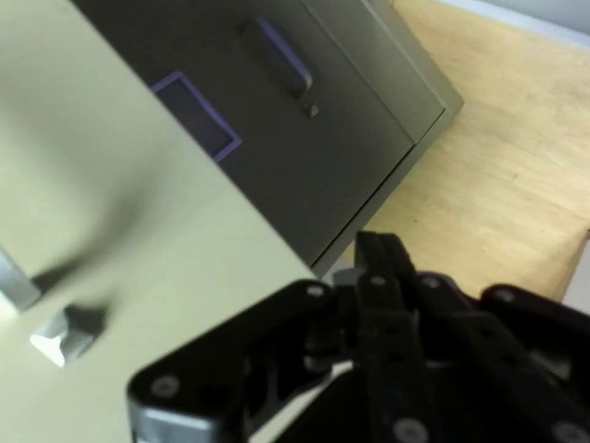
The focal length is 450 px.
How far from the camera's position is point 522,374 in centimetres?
8.5

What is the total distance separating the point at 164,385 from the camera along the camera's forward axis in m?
0.09

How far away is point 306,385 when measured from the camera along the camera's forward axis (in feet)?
0.39

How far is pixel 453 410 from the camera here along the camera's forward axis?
8.4 cm

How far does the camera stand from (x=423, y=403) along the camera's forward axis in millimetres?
75

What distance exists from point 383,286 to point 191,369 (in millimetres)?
59

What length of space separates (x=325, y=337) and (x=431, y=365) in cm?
3.2

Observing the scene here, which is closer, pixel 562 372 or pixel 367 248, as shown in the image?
pixel 562 372

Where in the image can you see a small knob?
[63,336]

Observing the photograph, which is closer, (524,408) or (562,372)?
(524,408)

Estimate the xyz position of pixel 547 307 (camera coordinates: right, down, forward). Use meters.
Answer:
(0.064, 0.022, 0.116)

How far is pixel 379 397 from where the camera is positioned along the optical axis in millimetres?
76

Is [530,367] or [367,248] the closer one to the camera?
[530,367]

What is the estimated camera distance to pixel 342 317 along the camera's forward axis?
0.12 metres

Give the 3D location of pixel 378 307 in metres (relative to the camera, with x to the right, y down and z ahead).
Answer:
(0.020, 0.021, 0.111)

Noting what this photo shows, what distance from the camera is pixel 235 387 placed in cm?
8.7

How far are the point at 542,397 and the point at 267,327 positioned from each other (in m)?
0.06

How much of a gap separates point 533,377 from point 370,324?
0.105 ft
